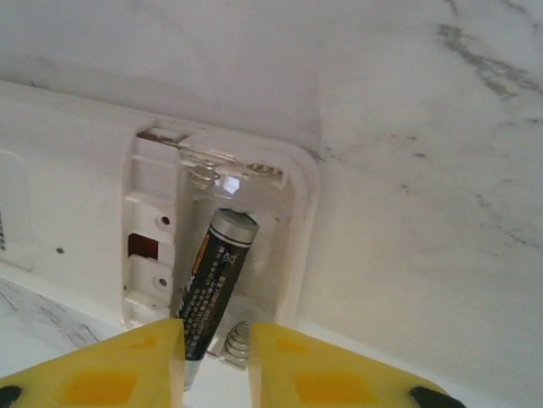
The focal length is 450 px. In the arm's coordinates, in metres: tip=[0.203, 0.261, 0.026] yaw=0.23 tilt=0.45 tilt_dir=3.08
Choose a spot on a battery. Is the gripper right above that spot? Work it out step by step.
Battery: pixel (212, 275)
Spot straight below the gripper: (218, 340)
Error right in the picture ≈ -0.001 m
Error up in the picture ≈ 0.016 m
Picture right, in the arm's axes = (cos(yaw), sin(yaw)) = (cos(0.23), sin(0.23)) = (0.974, 0.228)
Picture up, in the arm's axes = (-sin(yaw), cos(yaw)) = (-0.228, 0.974)
Move = error right × picture right + error up × picture up = -0.001 × (0.974, 0.228) + 0.016 × (-0.228, 0.974) = (-0.005, 0.015) m
Target = tip + move = (0.203, 0.261) + (-0.005, 0.015) = (0.198, 0.276) m
Distance to move = √((-0.005)² + 0.015²) = 0.016 m
Lined up (within 0.02 m)? 0.016 < 0.02, so yes
